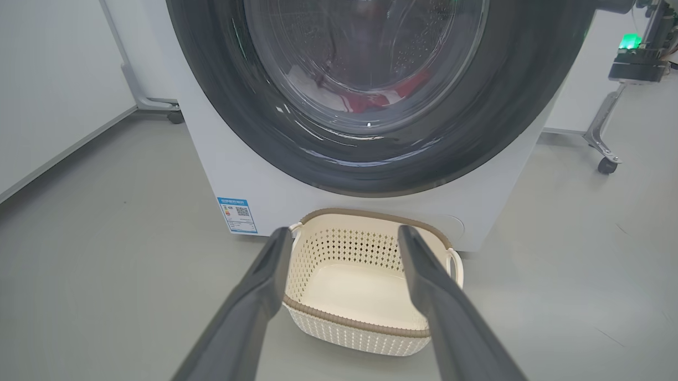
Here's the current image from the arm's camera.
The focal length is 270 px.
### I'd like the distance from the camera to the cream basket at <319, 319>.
34.6 cm

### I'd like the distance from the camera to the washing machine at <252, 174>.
50.8 cm

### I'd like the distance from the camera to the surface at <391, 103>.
43.2 cm

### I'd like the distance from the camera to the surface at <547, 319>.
49.5 cm

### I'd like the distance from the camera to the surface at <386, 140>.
40.3 cm

